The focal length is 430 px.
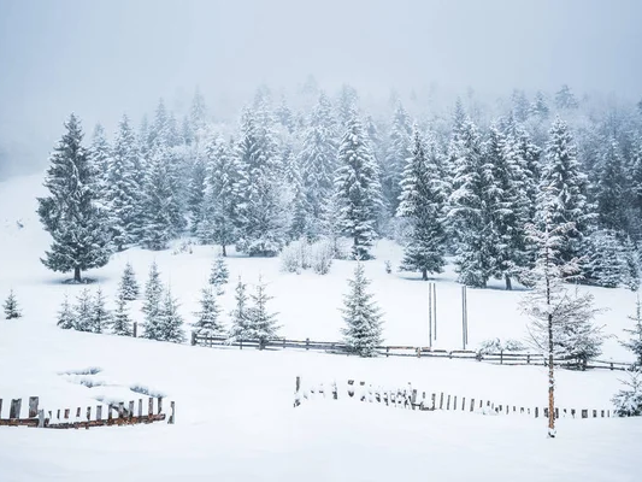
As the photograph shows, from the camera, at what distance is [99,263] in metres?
43.5

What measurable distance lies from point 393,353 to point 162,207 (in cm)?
4385

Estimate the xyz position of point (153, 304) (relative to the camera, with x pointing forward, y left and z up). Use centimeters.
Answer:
(2896, 1131, -427)

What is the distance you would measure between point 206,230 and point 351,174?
75.7 feet

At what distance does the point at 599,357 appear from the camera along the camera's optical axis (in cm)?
2987

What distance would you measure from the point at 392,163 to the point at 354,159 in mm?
24201

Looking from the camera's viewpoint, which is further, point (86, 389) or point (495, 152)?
point (495, 152)

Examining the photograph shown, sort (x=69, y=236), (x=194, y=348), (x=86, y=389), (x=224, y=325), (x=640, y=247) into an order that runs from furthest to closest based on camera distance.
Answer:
(x=640, y=247) > (x=69, y=236) > (x=224, y=325) > (x=194, y=348) > (x=86, y=389)

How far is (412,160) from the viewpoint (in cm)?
4933

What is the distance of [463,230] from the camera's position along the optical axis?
156 ft

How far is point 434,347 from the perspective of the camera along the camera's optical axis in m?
30.9

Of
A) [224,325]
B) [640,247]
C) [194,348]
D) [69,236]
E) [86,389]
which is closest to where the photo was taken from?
[86,389]

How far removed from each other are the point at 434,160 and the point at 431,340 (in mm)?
31678

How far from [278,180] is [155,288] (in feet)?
107

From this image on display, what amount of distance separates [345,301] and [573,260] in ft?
45.2

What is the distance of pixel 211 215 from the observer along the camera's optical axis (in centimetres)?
6237

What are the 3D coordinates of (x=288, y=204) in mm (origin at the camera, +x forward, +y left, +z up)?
(59281, 4502, 5113)

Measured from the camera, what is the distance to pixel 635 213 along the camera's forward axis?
58131 millimetres

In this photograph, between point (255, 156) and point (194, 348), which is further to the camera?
point (255, 156)

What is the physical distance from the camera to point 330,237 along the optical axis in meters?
55.6

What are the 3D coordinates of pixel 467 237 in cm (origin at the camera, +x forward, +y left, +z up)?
(4490, -1555, 33)

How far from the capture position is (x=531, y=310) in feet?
52.5

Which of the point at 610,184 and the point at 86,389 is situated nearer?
the point at 86,389
